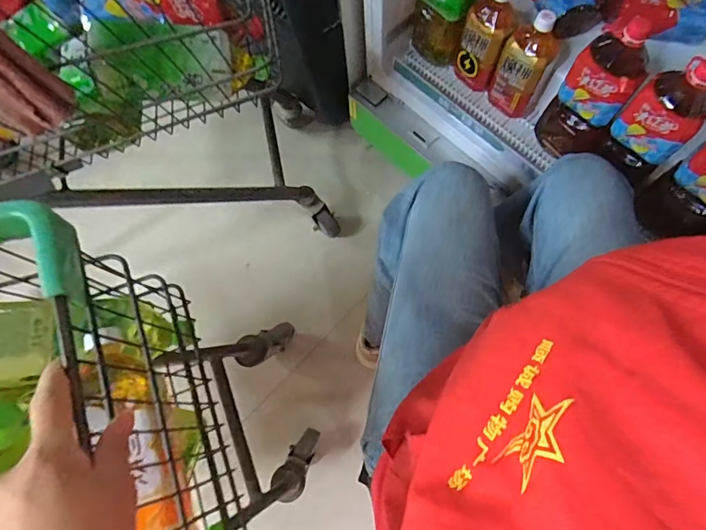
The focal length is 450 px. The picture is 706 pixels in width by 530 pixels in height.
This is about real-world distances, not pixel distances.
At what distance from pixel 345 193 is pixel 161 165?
1.543ft

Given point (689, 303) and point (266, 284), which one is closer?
point (689, 303)

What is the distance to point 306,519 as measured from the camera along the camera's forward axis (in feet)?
3.27

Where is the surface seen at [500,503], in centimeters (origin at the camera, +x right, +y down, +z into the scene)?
(6.8, 10.8, 20.3)

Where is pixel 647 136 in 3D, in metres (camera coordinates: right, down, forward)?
(0.479, -0.209, 0.675)

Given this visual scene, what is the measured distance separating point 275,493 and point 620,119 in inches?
35.24

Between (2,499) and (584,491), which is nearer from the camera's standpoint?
(584,491)

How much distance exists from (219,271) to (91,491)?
2.876ft

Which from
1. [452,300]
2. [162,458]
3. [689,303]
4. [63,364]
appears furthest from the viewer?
[452,300]

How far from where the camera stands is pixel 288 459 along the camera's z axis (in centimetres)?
91.3

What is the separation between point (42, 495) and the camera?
254 millimetres

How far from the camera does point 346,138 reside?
1230 mm

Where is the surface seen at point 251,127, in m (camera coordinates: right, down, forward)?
(-0.264, -0.366, 1.198)

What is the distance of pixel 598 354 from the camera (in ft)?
0.69

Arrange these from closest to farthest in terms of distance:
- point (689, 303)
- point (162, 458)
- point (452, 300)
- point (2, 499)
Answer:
point (689, 303) → point (2, 499) → point (162, 458) → point (452, 300)

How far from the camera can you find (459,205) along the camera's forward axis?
635 mm

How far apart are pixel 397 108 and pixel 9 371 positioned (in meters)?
0.84

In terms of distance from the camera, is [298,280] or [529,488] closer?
[529,488]

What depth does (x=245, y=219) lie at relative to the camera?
1129 mm

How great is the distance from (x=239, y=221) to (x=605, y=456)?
1.05 m

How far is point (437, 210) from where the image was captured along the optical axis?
624mm

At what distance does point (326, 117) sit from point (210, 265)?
0.47 m

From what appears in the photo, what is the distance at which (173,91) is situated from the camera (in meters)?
0.61
